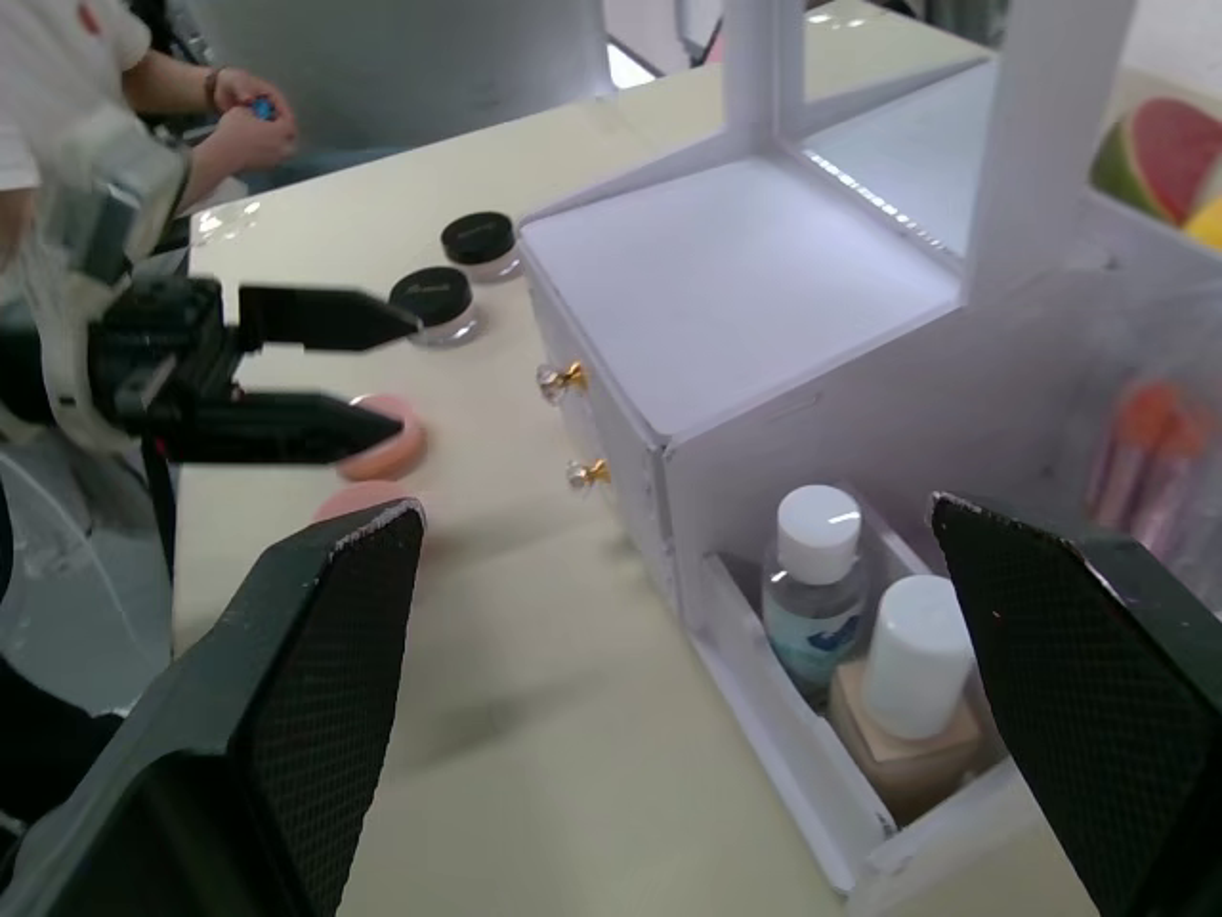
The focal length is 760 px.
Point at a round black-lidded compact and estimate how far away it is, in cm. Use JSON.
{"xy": [434, 295], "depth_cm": 48.3}
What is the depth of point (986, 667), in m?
0.090
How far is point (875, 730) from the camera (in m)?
0.210
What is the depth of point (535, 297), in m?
0.339
